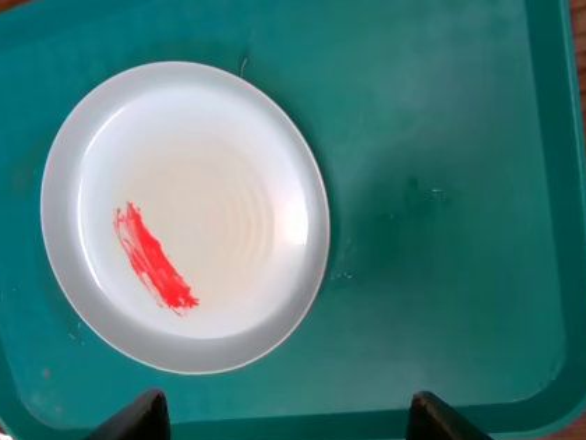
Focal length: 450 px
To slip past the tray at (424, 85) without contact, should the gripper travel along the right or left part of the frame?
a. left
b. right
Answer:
a
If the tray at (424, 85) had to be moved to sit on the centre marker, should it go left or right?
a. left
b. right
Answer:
a
